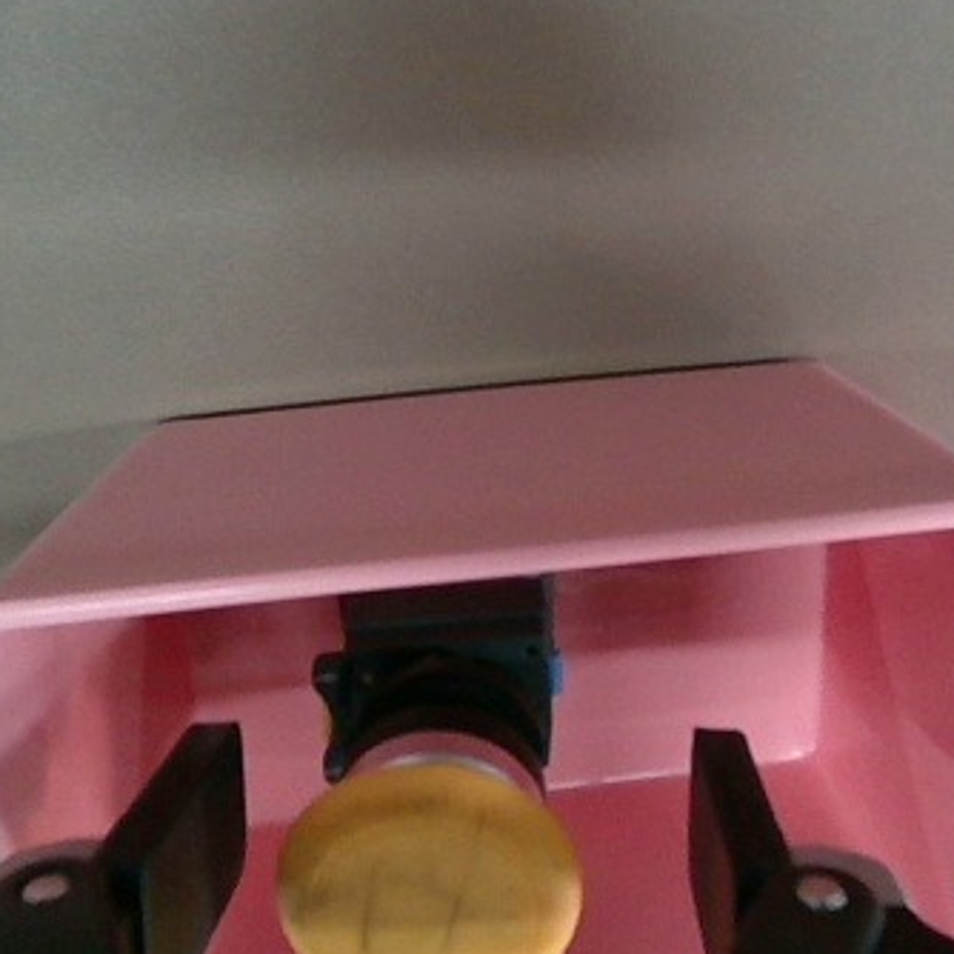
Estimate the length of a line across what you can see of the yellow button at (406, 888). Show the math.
True size ≈ 3.8 cm
Edges: (278, 888), (581, 888)
Size in pixels = 581 - 278 = 303 px
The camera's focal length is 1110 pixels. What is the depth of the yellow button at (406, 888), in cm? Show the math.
Depth = focal length × true size / size in pixels = 1110 × 3.8 / 303 = 13.9 cm
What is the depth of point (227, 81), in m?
0.177
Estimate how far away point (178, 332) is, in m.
0.191
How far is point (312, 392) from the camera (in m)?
0.198
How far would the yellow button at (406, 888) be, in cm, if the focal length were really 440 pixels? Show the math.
Depth = focal length × true size / size in pixels = 440 × 3.8 / 303 = 5.5 cm
